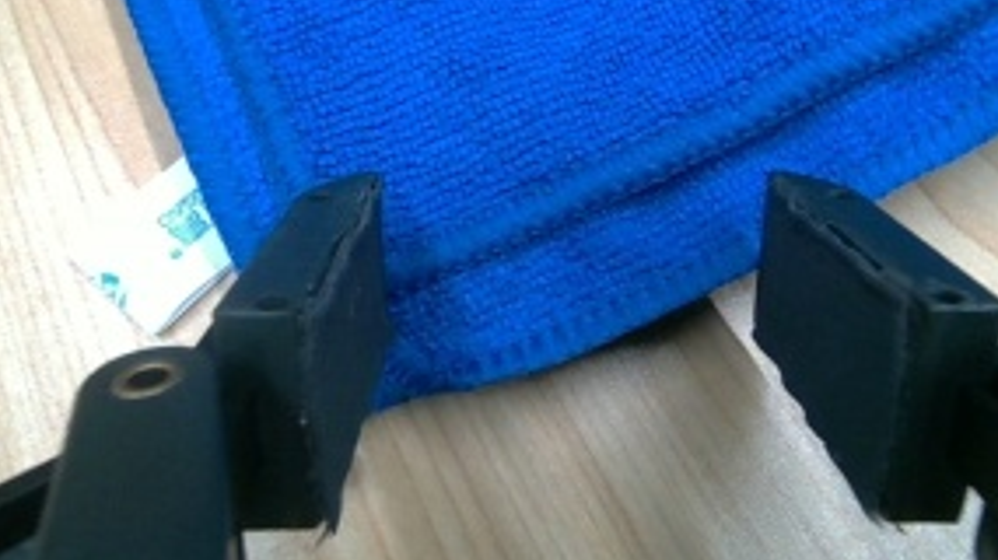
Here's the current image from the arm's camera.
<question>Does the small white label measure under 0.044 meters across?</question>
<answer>Yes.</answer>
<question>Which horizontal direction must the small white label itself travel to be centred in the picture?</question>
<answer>Right.</answer>
